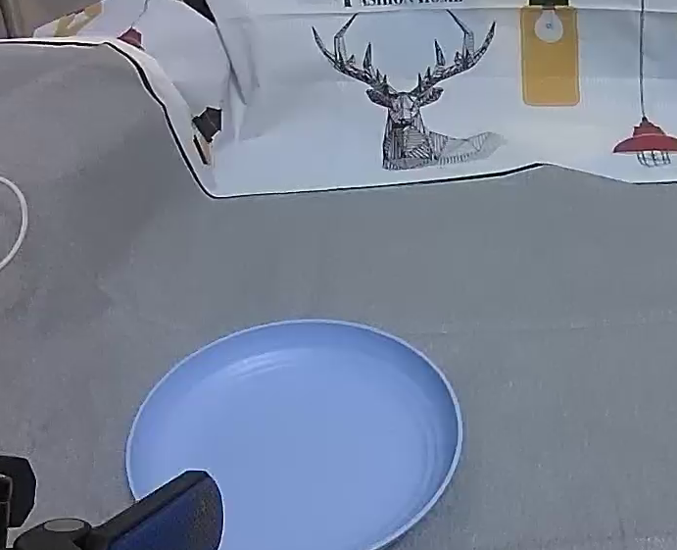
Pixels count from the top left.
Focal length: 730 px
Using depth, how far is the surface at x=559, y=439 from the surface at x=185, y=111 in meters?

0.454m.

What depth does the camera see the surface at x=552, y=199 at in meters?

0.617m.

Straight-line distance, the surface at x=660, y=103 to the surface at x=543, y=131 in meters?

0.133m.

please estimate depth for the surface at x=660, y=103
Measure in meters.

0.695m.

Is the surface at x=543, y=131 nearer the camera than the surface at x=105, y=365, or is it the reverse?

The surface at x=105, y=365.

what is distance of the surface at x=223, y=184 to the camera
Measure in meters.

0.704m.

